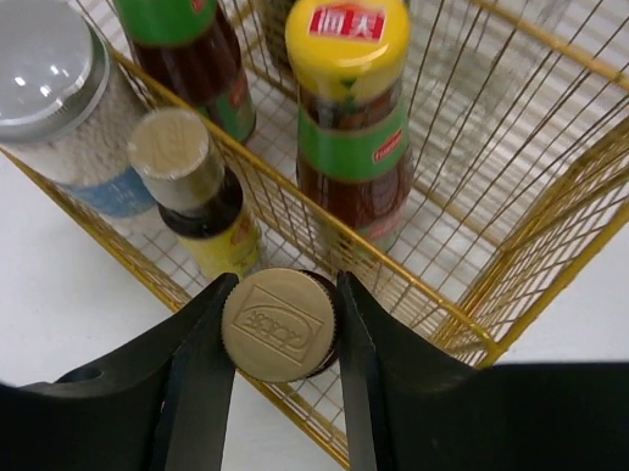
From the viewpoint of this photo, pixel (113, 342) is 0.334 meters away.
The camera is separated from pixel (32, 338) by 0.338 meters.
Pixel (20, 341) appears at a camera distance of 0.338 meters.
